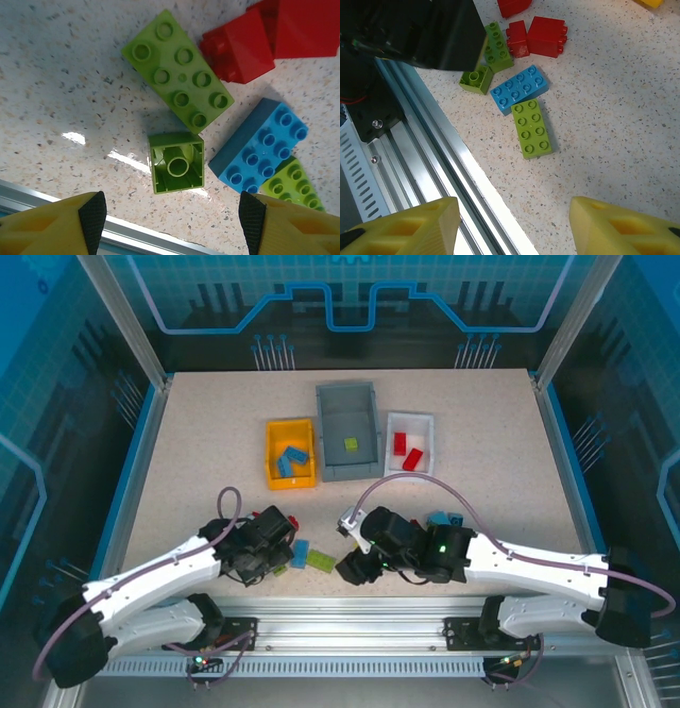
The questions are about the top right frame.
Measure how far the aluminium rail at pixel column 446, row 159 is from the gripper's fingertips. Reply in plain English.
The aluminium rail at pixel column 446, row 159 is located 7.6 inches from the end effector's fingertips.

